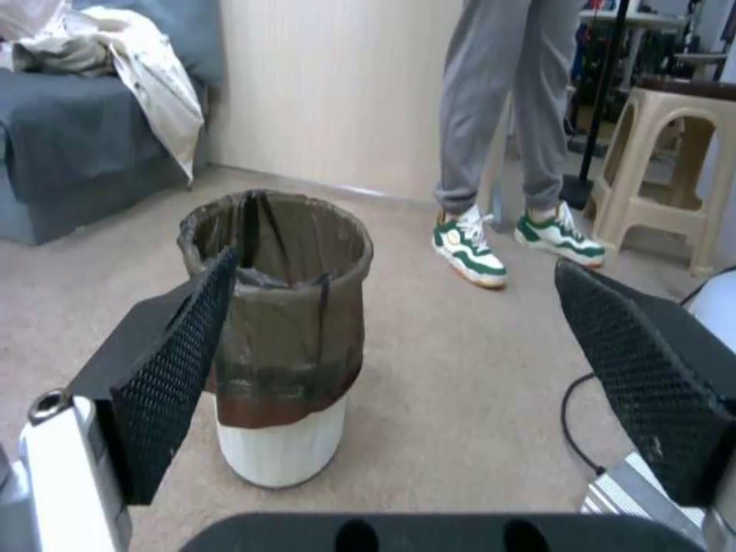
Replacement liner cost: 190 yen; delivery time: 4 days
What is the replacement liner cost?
The replacement liner cost is 190 yen.
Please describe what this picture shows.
Between two dark gripper fingers, a bin lined with a dark plastic bag stands on a pale floor, with a person in grey trousers and green and white shoes standing behind it.
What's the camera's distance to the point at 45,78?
40.0 inches or so.
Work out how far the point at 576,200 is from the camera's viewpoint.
Close to 66.6 inches.
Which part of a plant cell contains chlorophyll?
The chloroplast
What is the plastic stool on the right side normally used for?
Sitting on
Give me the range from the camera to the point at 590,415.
Depth: 27.5 inches.
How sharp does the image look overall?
The image is a little soft, with fine details slightly blurred.
